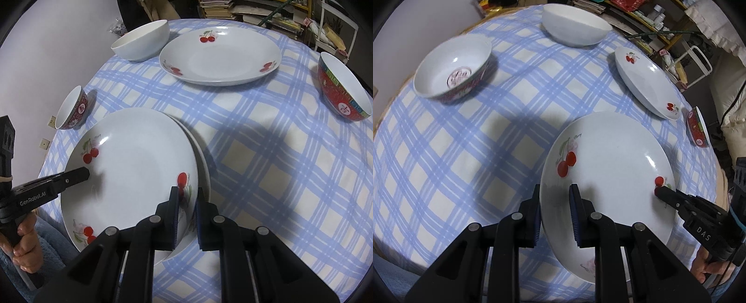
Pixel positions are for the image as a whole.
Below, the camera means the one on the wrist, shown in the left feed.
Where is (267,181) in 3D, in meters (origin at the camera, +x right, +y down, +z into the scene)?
(0.082, 0.028, 0.127)

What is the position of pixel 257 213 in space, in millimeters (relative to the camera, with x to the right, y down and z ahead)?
(71, 59, 122)

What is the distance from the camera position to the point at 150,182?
0.150 m

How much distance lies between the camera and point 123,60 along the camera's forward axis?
0.281 metres

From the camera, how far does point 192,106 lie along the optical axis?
0.175 m

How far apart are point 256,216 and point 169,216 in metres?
0.092

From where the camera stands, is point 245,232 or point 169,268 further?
point 169,268

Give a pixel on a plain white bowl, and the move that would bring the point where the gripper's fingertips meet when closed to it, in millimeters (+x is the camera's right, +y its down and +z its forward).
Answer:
(142,39), offset (-80, -243, 60)

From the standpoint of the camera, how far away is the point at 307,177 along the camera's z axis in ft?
0.366

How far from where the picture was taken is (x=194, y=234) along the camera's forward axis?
114mm

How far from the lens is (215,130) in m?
0.159

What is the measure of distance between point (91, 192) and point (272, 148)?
0.234 m

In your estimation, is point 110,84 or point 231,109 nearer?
point 231,109

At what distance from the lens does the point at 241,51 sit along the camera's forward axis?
18.2 centimetres

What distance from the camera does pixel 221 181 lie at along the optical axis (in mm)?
143

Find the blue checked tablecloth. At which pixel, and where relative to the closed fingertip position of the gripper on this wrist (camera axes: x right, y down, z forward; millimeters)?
(268, 163), offset (84, -27, 2)

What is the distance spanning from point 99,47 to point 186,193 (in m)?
1.256

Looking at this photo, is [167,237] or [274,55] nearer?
[167,237]

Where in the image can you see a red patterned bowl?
(343, 88)

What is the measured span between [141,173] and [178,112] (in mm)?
89
